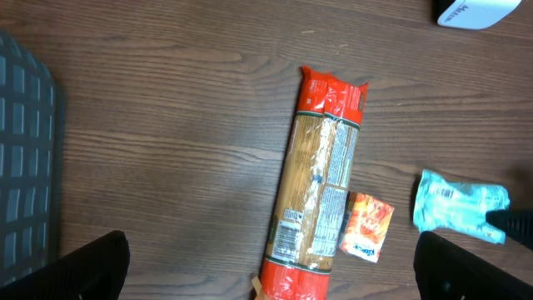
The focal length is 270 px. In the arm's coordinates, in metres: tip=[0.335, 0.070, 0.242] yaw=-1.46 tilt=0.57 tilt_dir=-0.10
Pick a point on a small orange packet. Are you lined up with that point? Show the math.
Small orange packet: pixel (369, 212)
Going straight down, the gripper lands at: (240, 197)
Error right in the image: about 0.157 m
Error up in the image: about -0.016 m
Image right, in the arm's axes = (cos(yaw), sin(yaw)) = (cos(-1.46), sin(-1.46)) = (0.111, -0.994)
Image up, in the arm's axes = (-sin(yaw), cos(yaw)) = (0.994, 0.111)
Move = error right * image right + error up * image up = 0.157 * (0.111, -0.994) + (-0.016) * (0.994, 0.111) = (0.002, -0.158) m
Goal = tip + move = (0.335, 0.070) + (0.002, -0.158) = (0.337, -0.088) m
Distance to move = sqrt(0.002^2 + (-0.158)^2) = 0.158 m
Lined up (within 0.02 m)? 0.158 >= 0.02, so no
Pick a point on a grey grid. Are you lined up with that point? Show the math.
Grey grid: pixel (27, 83)
Going straight down, the gripper lands at: (240, 197)
Error right in the image: about -0.199 m
Error up in the image: about 0.107 m
Image right, in the arm's axes = (cos(yaw), sin(yaw)) = (cos(-1.46), sin(-1.46)) = (0.111, -0.994)
Image up, in the arm's axes = (-sin(yaw), cos(yaw)) = (0.994, 0.111)
Move = error right * image right + error up * image up = -0.199 * (0.111, -0.994) + 0.107 * (0.994, 0.111) = (0.084, 0.210) m
Goal = tip + move = (0.335, 0.070) + (0.084, 0.210) = (0.419, 0.280) m
Distance to move = sqrt(0.084^2 + 0.210^2) = 0.226 m
Lined up (within 0.02 m)? 0.226 >= 0.02, so no
